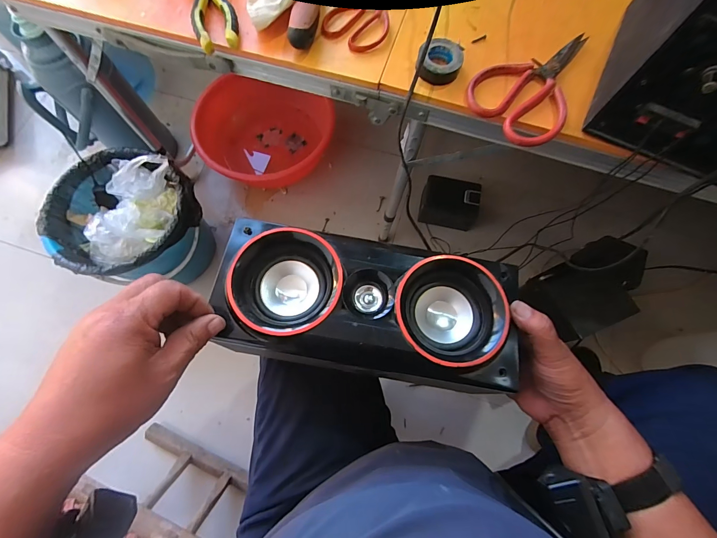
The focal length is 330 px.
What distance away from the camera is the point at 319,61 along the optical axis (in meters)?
0.41

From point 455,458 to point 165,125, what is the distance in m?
1.13

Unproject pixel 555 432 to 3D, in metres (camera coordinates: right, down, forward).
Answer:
(0.187, 0.155, 0.318)

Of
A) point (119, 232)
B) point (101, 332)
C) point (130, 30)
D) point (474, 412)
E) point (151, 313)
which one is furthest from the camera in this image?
point (474, 412)

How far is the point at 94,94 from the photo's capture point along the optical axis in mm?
704

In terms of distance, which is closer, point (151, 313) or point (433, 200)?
point (151, 313)

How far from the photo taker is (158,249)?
0.65m

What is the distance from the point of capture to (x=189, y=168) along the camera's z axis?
0.97 metres

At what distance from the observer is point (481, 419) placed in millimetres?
756

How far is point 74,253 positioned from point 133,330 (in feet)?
2.07

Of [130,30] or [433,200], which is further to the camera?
[433,200]

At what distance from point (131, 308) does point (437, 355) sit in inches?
9.33

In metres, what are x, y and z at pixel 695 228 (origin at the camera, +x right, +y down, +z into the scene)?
(0.843, -0.101, 0.838)

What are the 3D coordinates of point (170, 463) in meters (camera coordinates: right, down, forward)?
(-0.413, 0.427, 0.735)

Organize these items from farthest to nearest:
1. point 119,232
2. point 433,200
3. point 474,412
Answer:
1. point 433,200
2. point 474,412
3. point 119,232

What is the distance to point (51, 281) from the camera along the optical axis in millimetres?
923

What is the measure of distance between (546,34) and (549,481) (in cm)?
50.3

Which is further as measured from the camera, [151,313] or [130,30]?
[130,30]

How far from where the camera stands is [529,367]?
0.33m

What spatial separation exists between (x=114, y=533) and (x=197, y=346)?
5.32 inches

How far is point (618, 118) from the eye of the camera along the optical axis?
1.141ft

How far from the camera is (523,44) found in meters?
0.42

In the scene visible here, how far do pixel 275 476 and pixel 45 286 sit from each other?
96.3cm
